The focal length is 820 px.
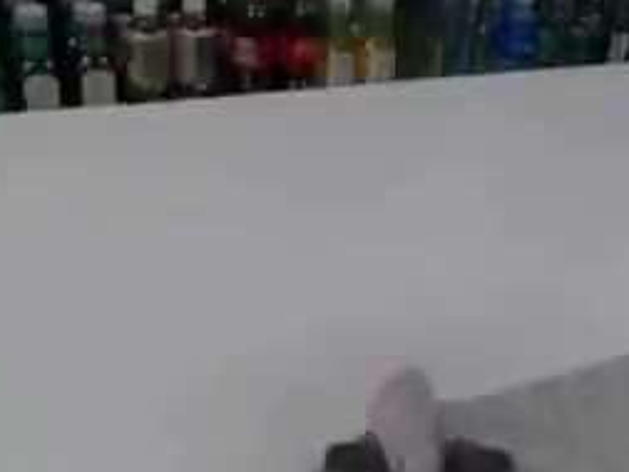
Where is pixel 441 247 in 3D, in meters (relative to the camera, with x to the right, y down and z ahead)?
(0.050, 0.005, 0.322)

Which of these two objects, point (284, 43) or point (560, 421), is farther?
point (284, 43)

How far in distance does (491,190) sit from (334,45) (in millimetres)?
923

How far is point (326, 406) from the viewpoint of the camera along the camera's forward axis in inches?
9.72

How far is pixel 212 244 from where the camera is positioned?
0.312 m

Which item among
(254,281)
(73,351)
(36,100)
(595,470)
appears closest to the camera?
(595,470)

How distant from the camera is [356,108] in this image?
42.3cm

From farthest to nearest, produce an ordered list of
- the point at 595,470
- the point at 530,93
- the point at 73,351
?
1. the point at 530,93
2. the point at 73,351
3. the point at 595,470

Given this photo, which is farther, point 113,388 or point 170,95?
point 170,95

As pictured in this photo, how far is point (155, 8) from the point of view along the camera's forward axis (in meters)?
1.123

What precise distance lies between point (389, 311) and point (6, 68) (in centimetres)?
97.6

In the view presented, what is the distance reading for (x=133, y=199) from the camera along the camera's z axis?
13.16 inches

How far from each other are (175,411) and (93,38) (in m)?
0.955

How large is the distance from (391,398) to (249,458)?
0.147ft

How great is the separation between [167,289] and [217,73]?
0.955 meters

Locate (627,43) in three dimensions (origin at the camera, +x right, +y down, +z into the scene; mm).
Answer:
(566, -347, 1456)

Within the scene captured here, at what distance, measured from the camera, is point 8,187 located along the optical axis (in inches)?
13.17

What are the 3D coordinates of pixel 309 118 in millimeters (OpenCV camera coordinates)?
(-2, -58, 407)

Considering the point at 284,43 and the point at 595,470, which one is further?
the point at 284,43

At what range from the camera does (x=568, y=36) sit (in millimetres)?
1405

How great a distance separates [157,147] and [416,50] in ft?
3.239

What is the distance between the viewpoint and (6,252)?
0.300 m

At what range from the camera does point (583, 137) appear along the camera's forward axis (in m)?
0.416
